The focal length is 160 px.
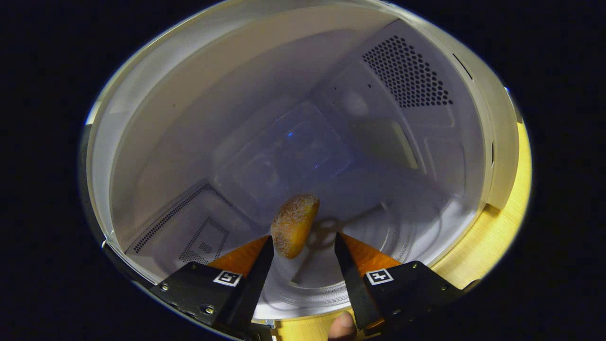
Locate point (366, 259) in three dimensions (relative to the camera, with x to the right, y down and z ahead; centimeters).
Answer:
(4.6, 7.1, 8.9)

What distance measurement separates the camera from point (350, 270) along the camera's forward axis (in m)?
0.09

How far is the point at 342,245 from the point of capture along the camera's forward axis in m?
0.12

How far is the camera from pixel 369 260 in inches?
3.38

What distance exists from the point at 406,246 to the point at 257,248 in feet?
0.53

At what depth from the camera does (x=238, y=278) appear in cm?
6.6

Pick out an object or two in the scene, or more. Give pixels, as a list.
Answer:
- food (294, 224)

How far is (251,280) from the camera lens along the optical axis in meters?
0.07

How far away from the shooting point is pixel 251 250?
0.363ft

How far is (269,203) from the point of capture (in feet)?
1.02

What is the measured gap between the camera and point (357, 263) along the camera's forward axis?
0.277ft

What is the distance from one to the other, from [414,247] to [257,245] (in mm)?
167

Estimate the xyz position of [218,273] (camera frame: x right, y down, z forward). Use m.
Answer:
(-0.056, 0.073, 0.066)
